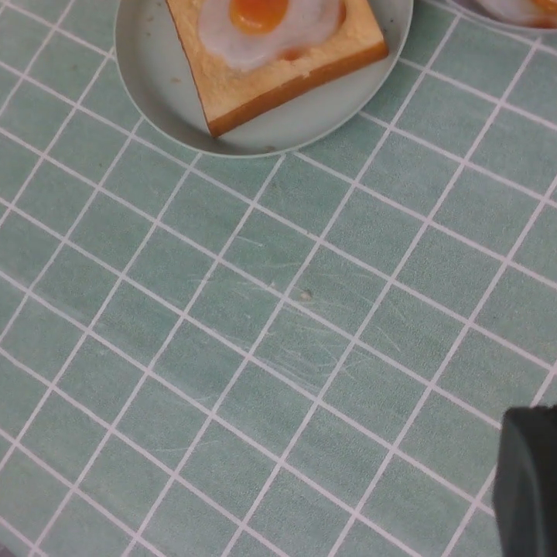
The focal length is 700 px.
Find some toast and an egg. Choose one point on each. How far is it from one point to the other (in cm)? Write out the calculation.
Toast: at (238, 93), depth ≈ 43.1 cm
Egg: at (251, 29), depth ≈ 42.3 cm
Gap in the image plane ≈ 3.7 cm
Depth gap = 43.1 - 42.3 = 0.8 cm
Distance = √(gap in the image plane² + depth gap²) = √(3.7² + 0.8²) = 3.8 cm
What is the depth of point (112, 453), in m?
0.423
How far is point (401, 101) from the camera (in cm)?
43.0
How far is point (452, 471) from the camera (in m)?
0.374
